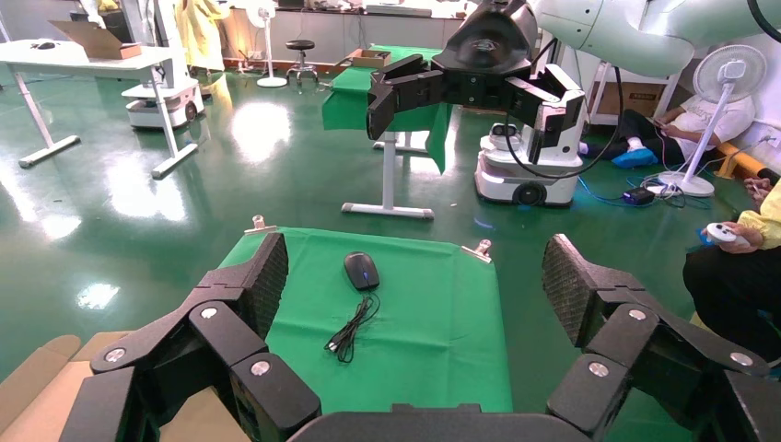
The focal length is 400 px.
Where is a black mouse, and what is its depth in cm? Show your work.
Pixel: (359, 264)
Opposite edges: (353, 252), (371, 290)
Apparent size = √((371 − 353)² + (290 − 252)²) = 42 px
Real size ≈ 8.9 cm
Depth = focal length × real size ÷ apparent size = 400 × 8.9 ÷ 42 = 84.8 cm
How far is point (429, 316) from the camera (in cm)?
74.7
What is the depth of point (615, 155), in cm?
305.0
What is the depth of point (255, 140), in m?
3.299
